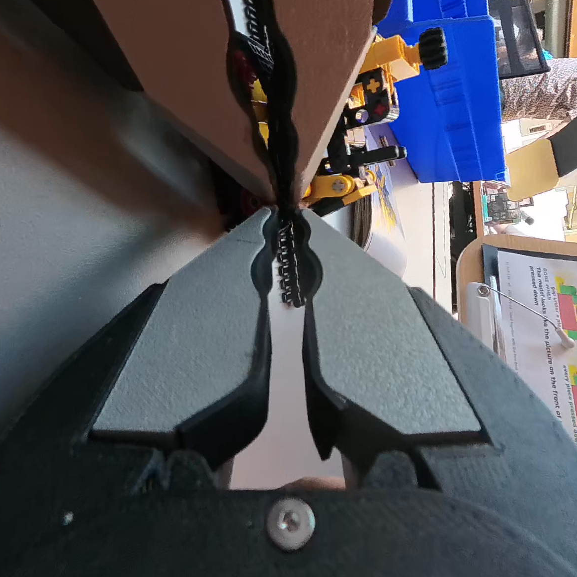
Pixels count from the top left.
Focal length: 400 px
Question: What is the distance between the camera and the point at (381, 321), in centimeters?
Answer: 8.7 centimeters

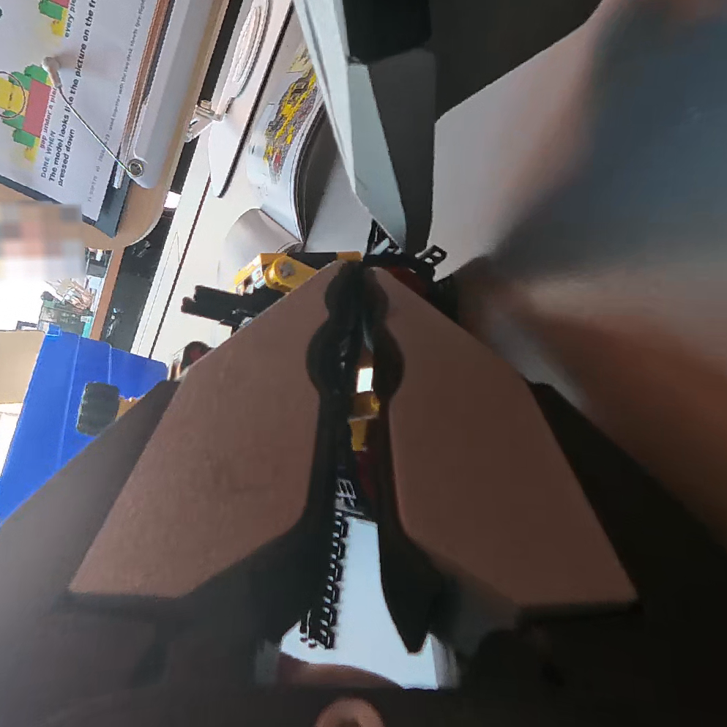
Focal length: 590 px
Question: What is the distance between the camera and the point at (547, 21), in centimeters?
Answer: 11.3 centimeters

